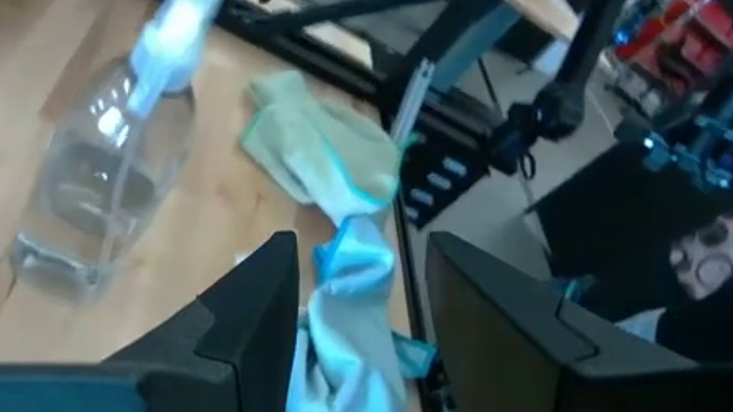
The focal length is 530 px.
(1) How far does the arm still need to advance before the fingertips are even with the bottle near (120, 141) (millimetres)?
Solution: 174 millimetres
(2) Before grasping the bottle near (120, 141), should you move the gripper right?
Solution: no
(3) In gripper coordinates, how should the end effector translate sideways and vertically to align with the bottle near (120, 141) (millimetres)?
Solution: left 116 millimetres, then down 32 millimetres
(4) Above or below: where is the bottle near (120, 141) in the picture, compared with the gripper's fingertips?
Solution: above
